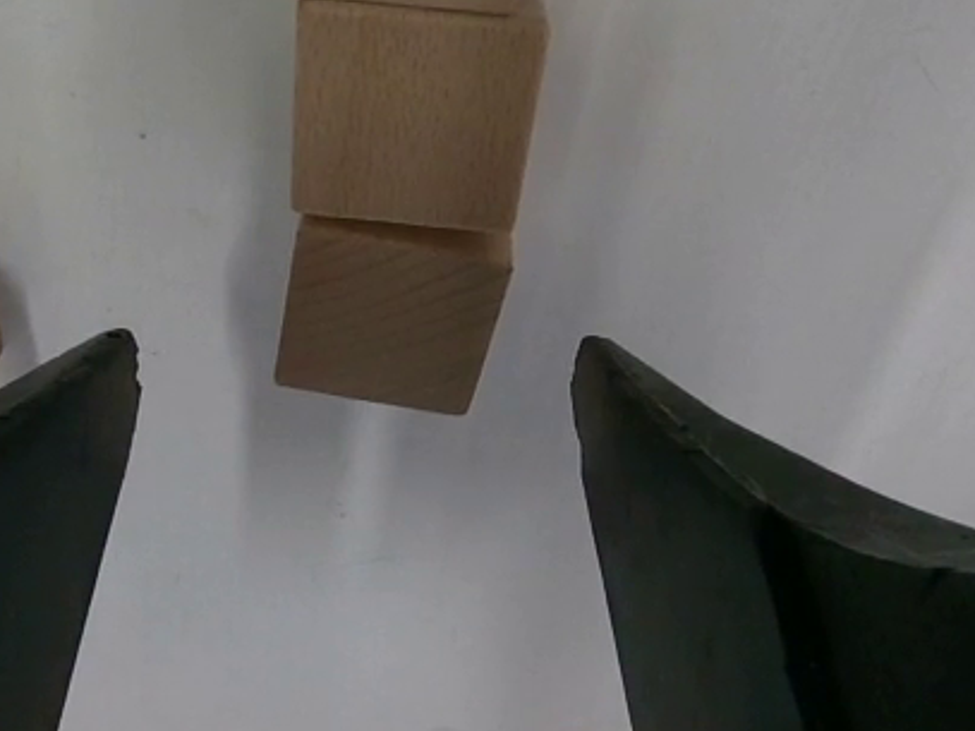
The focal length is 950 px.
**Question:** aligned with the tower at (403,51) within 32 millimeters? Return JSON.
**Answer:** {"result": false}

